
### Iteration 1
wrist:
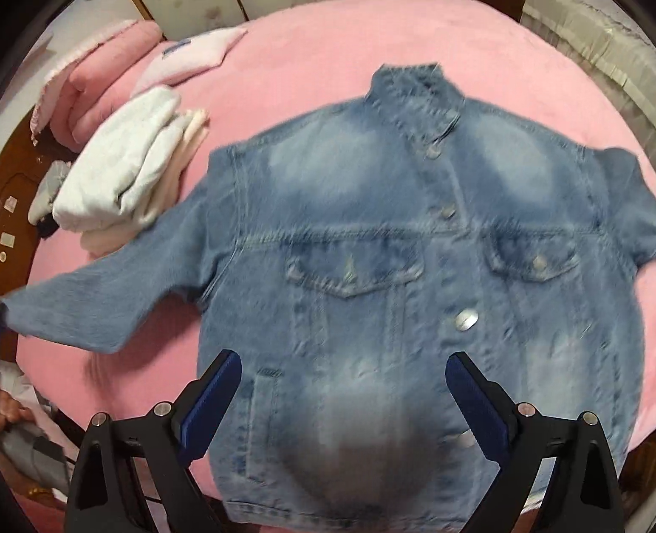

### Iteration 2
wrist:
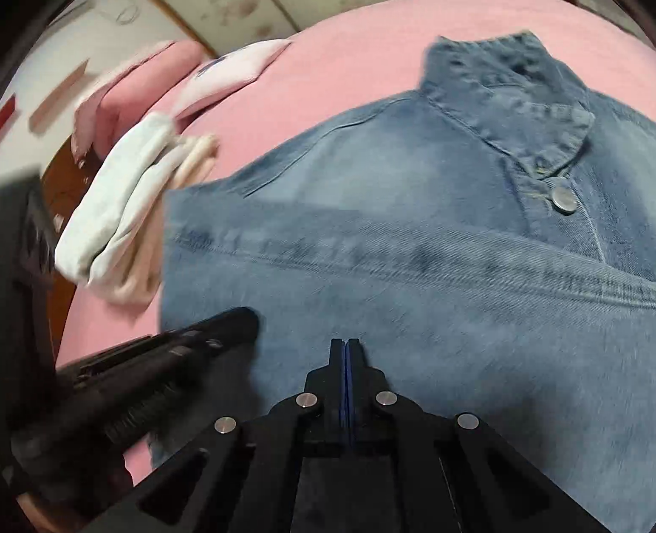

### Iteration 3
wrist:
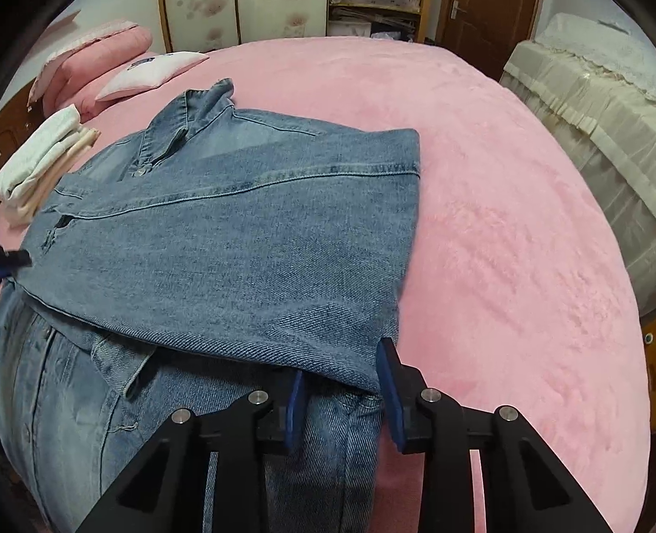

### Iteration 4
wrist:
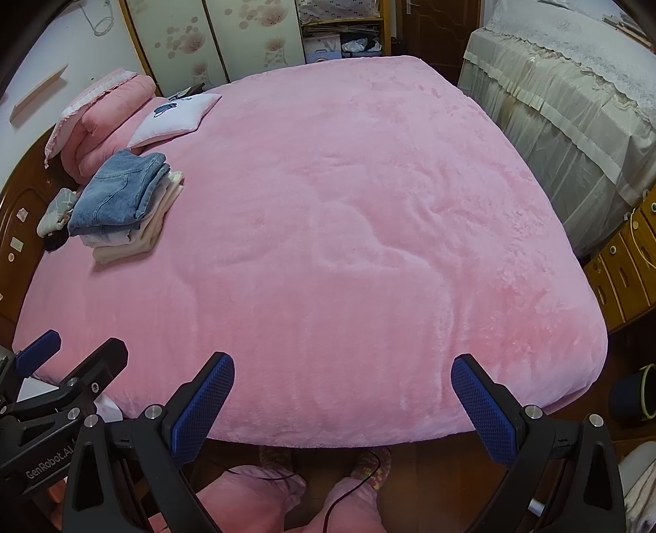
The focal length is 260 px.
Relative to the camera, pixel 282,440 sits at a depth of 40.6 centimeters.
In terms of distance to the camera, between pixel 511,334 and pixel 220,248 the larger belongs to pixel 220,248.
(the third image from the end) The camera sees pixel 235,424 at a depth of 6.5 centimeters.
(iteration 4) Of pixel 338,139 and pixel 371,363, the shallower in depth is pixel 371,363.
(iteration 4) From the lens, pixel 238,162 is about 73.3 centimeters away.
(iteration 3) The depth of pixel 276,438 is 6.2 centimeters.
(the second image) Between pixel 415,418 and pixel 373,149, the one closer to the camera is pixel 415,418.
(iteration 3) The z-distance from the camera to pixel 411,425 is 6.5 centimeters.
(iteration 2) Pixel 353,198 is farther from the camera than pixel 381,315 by 4.4 centimeters.
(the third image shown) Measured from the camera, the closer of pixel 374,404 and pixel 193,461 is pixel 193,461.
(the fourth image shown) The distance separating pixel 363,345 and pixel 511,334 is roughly 28.7 centimeters.
